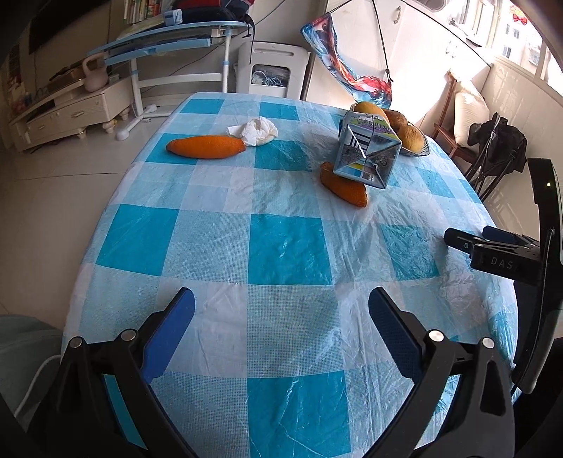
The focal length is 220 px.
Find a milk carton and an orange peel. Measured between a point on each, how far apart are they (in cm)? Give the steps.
Milk carton: at (368, 159), depth ≈ 14.6 cm
Orange peel: at (343, 185), depth ≈ 17.9 cm
Offset in the image plane ≈ 1.8 cm
Depth offset = 17.9 − 14.6 = 3.3 cm
Distance = √(offset in the image plane² + depth offset²) = √(1.8² + 3.3²) = 3.8 cm
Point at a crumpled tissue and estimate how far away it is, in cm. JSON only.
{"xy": [255, 131], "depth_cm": 20.7}
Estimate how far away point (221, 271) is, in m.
0.129
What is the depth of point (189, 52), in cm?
90.5
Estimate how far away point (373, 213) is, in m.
0.183
